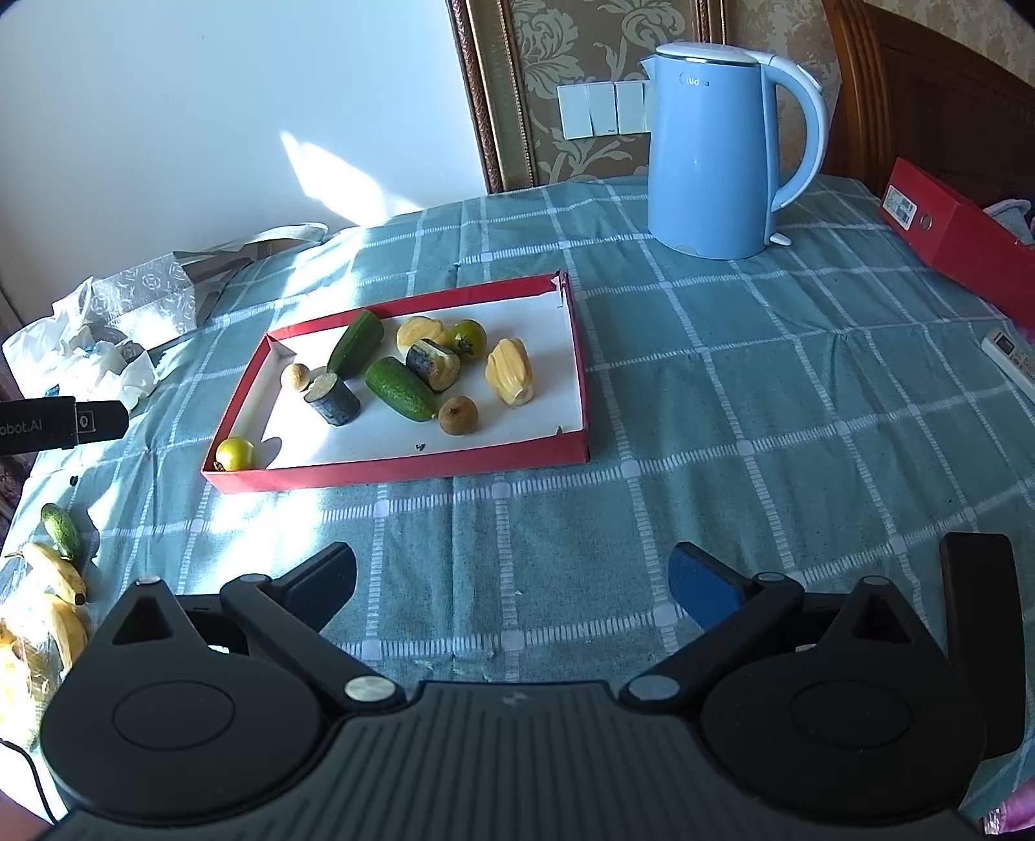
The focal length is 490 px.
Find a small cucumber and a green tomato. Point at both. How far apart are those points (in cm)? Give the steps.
Small cucumber: at (389, 378), depth ≈ 37.6 cm
Green tomato: at (469, 339), depth ≈ 39.7 cm
Gap in the image plane ≈ 7.0 cm
Depth gap = 39.7 − 37.6 = 2.1 cm
Straight-line distance = √(gap in the image plane² + depth gap²) = √(7.0² + 2.1²) = 7.3 cm
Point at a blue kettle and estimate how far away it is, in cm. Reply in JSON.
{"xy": [717, 194], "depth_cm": 42.9}
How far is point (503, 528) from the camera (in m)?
0.32
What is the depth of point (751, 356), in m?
0.37
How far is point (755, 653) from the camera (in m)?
0.07
